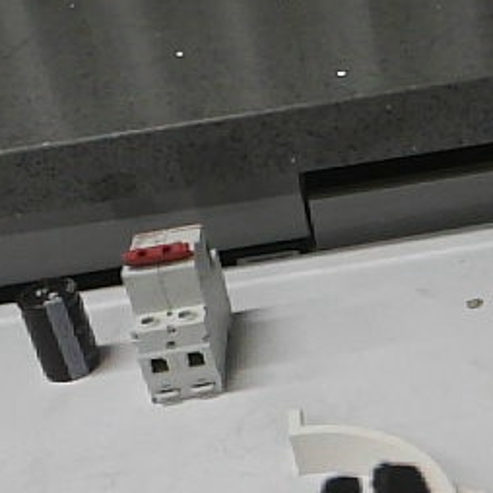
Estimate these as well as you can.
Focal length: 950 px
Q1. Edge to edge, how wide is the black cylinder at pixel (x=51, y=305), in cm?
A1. 2.7 cm

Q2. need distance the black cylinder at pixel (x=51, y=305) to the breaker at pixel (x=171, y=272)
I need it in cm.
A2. 7.3 cm

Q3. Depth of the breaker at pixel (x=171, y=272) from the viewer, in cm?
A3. 44.6 cm

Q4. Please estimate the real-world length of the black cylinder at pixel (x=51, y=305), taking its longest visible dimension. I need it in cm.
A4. 5.2 cm

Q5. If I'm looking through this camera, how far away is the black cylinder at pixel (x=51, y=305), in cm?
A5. 47.5 cm

